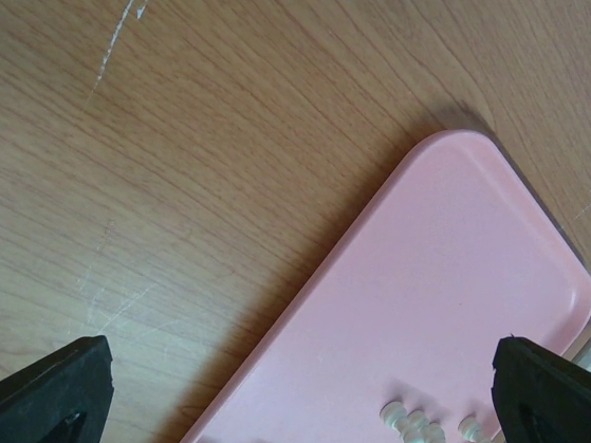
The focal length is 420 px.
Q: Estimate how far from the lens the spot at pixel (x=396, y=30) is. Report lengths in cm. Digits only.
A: 16.8
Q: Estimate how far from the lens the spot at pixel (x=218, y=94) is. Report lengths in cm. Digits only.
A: 15.1
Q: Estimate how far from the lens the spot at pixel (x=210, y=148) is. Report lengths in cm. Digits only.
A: 15.7
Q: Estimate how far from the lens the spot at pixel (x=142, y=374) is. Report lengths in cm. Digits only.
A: 18.3
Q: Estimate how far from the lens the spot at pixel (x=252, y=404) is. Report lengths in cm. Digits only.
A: 21.1
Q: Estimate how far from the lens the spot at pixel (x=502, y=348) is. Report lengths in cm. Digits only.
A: 9.1
